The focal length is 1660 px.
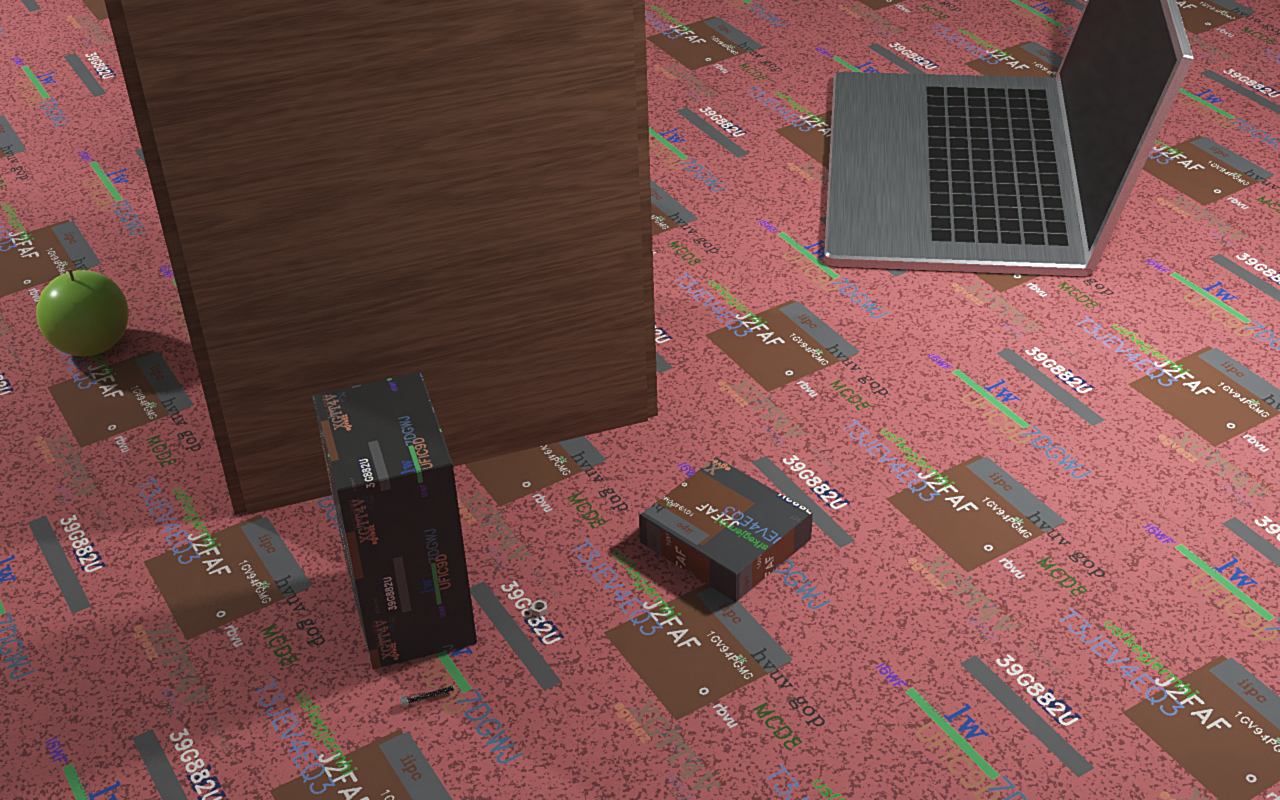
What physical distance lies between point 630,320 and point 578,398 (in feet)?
0.237

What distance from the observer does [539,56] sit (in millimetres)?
1022

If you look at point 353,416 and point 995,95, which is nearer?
point 353,416

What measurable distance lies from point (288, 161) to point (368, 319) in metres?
0.131

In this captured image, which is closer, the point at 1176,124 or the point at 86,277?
the point at 86,277

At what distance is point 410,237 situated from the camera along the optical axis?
3.513 ft

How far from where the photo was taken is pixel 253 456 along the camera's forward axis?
1.136 m

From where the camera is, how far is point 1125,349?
1280 mm

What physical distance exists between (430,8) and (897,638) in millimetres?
484

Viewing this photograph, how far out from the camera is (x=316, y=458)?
1154 millimetres

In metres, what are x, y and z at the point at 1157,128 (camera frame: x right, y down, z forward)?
(0.393, -0.206, 1.262)

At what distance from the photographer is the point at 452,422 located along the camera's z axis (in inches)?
46.19

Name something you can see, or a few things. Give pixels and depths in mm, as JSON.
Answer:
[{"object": "bolt", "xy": [424, 696], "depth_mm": 1025}]

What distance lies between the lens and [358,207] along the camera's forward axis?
104.5 centimetres

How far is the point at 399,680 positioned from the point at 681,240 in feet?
1.709

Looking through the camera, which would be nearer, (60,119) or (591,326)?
(591,326)

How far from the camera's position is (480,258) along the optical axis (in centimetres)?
109.7

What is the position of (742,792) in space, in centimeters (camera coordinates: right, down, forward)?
(6.0, 22.8, 96.7)
